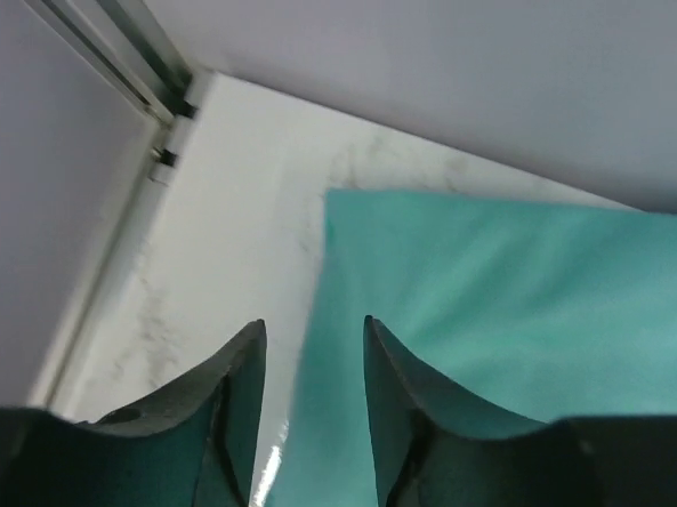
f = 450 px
Question: left or right to line up w/ the corner post seen at 118,57?
(A) right
(B) left
Answer: B

